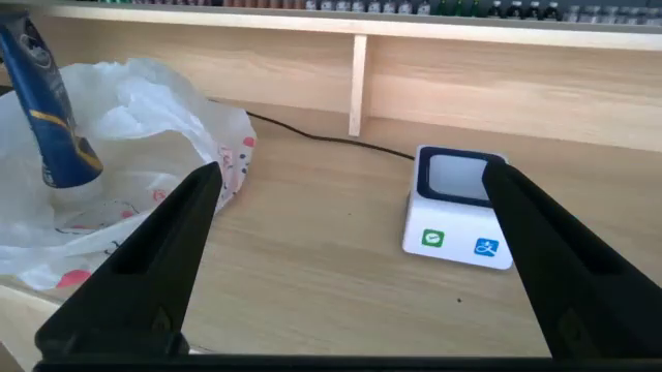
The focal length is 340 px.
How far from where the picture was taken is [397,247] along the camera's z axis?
0.340m

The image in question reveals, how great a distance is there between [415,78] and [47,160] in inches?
20.53

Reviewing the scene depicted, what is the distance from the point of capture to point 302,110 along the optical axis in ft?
2.139

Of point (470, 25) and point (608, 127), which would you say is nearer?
point (470, 25)

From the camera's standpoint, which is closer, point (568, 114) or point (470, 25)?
point (470, 25)

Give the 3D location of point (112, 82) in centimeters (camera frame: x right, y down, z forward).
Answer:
(-27.8, -13.3, 42.8)

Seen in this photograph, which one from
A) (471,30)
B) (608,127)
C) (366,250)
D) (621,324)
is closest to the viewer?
(621,324)

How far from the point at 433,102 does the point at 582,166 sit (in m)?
0.242

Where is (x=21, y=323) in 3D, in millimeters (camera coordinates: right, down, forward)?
(-302, 136, 329)

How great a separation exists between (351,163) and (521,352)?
30.8cm

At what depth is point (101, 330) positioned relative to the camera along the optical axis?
0.061 m

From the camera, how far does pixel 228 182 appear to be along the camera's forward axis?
0.380 m

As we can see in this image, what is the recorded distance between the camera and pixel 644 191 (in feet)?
1.422

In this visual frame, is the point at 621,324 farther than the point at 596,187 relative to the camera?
No

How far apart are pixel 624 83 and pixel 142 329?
653 mm

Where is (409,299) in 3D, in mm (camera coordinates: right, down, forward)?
(68, 97, 286)

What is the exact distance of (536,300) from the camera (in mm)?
90

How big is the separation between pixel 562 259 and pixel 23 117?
490 mm

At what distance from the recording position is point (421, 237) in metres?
0.314

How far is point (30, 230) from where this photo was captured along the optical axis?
0.272 meters

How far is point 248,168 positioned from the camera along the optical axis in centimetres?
46.8

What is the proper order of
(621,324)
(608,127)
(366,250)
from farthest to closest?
(608,127) > (366,250) > (621,324)

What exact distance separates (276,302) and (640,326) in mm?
250
